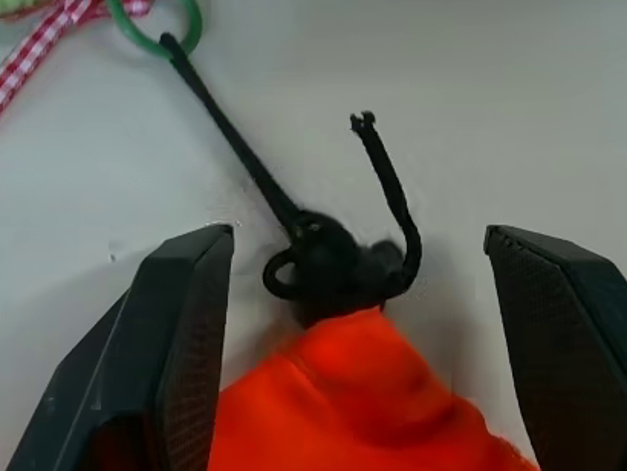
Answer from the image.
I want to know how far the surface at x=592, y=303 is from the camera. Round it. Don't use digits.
three inches

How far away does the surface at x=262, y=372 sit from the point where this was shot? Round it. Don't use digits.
four inches

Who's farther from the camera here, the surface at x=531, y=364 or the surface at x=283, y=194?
the surface at x=283, y=194

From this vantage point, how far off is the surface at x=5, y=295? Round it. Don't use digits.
four inches

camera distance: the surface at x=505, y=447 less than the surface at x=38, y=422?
no

